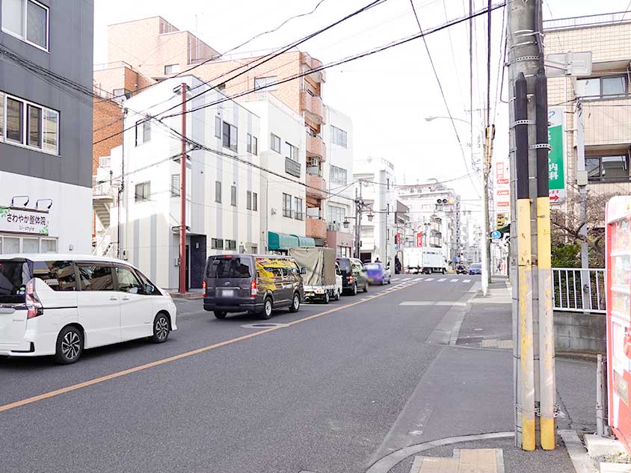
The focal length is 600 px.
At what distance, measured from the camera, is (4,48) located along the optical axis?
15.8 meters

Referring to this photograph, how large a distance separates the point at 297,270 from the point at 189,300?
19.9 feet

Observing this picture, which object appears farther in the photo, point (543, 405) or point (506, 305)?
point (506, 305)

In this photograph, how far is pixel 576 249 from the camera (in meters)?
17.3

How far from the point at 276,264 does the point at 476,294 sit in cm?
1441

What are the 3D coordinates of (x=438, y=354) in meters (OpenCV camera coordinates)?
(2.30, 2.23, 11.45)

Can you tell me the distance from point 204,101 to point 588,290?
25.2 metres

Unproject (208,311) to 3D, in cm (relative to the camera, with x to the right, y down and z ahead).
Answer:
(-361, 255, 2000)

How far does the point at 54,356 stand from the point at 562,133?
11941 mm

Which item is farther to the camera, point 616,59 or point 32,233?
point 616,59

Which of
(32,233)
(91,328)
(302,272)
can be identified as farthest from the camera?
(302,272)

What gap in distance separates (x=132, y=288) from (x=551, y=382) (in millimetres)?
8298

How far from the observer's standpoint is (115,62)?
4493 cm

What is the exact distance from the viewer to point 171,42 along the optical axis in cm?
4725

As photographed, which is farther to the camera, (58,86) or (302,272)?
(302,272)

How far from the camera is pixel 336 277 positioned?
87.7ft

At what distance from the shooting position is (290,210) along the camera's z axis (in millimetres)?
43488

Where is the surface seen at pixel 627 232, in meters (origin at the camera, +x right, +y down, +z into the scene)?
(2.23, -0.02, 4.50)

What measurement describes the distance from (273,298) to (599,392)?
1318 cm

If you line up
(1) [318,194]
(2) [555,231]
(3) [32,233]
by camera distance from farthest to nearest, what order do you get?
(1) [318,194], (2) [555,231], (3) [32,233]

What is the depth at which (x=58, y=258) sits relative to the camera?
9.61 meters

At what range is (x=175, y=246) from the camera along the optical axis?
1184 inches

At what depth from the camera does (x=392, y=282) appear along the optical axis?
46.7 meters
